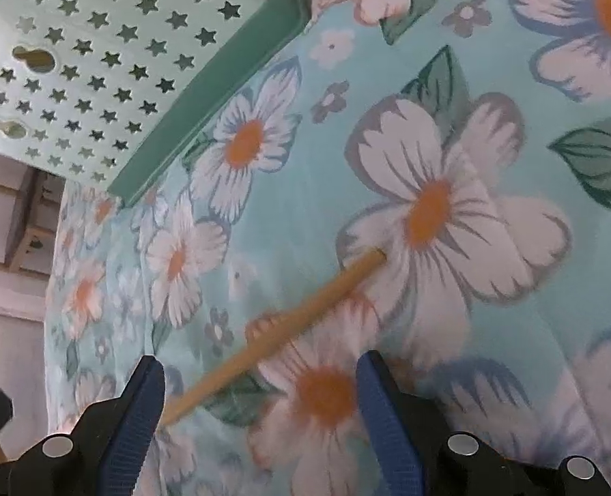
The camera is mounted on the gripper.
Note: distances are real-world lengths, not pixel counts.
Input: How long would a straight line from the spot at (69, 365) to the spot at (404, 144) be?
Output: 26.9 cm
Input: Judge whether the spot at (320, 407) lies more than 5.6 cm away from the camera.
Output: Yes
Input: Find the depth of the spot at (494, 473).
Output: 6.5 cm
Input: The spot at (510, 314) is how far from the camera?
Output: 8.6 cm
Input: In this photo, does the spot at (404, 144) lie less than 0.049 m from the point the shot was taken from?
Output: No
